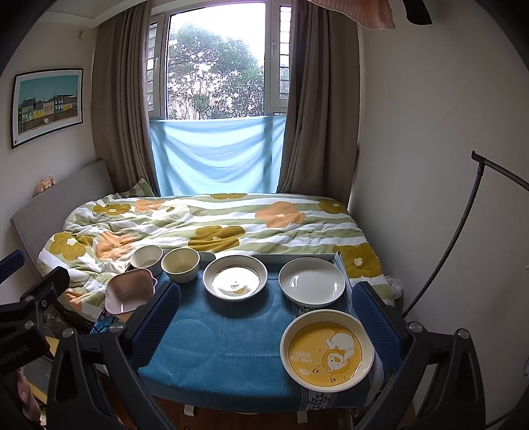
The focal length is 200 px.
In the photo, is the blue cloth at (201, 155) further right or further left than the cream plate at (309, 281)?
Left

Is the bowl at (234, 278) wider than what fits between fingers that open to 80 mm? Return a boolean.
True

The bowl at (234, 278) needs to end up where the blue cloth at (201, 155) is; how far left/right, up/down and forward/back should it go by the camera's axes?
Left: 465 mm / up: 747 mm / forward: 1063 mm

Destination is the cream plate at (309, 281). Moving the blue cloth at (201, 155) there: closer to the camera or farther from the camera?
Closer

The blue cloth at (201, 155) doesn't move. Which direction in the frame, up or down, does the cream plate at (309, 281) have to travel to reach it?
Up

